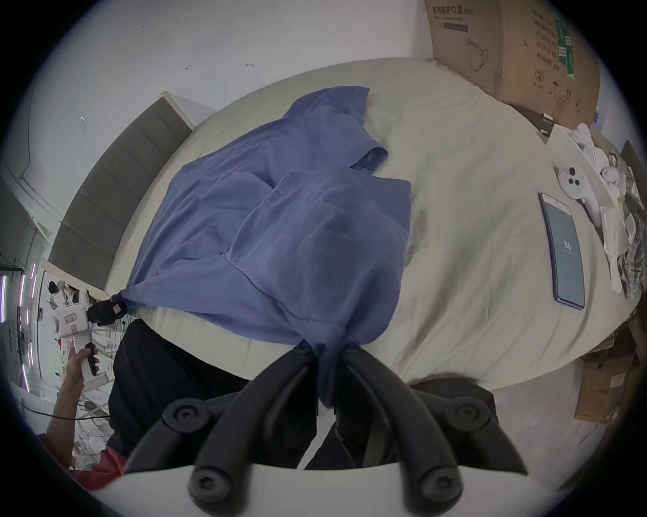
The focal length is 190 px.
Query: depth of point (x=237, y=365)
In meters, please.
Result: Maybe 0.178 m.
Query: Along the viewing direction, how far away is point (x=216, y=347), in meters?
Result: About 0.194 m.
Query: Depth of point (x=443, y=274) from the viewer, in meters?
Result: Point (x=443, y=274) sits about 0.157 m away.
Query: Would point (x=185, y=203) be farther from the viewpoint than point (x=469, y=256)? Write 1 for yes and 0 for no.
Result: 1
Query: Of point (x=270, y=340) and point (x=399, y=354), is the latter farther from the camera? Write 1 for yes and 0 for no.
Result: 0
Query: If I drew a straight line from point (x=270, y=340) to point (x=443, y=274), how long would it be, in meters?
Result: Best guess: 0.181 m.
